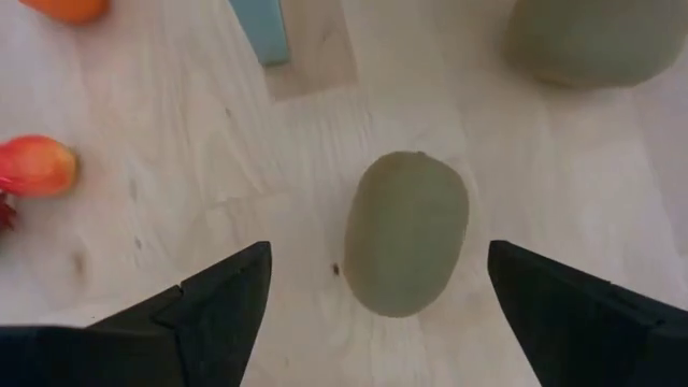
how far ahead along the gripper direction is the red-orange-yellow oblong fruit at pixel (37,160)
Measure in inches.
2.2
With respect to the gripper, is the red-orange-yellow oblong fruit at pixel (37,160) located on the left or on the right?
left
